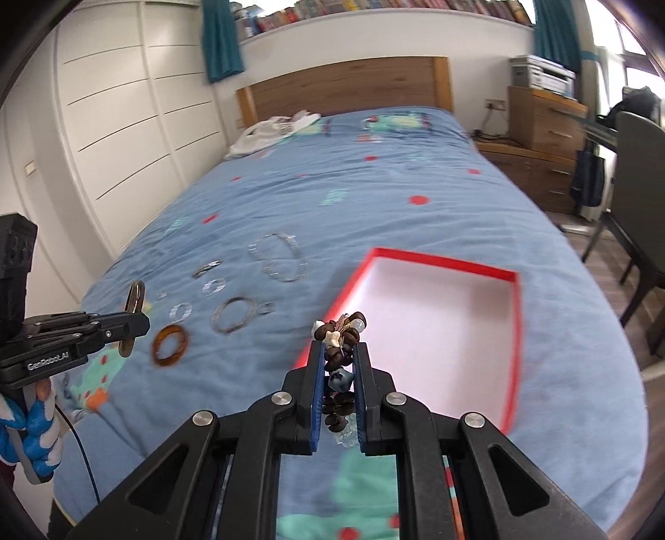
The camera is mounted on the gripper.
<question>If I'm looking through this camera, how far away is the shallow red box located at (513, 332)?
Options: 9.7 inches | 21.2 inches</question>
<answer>9.7 inches</answer>
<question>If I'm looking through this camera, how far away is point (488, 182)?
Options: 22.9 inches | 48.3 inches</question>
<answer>22.9 inches</answer>
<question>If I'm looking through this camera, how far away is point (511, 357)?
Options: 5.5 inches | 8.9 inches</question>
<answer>8.9 inches</answer>
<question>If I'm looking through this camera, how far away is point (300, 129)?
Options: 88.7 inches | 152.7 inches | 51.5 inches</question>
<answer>51.5 inches</answer>
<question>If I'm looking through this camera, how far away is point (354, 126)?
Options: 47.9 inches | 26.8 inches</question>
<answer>47.9 inches</answer>
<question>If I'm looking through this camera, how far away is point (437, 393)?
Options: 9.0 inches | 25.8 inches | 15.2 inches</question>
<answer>9.0 inches</answer>
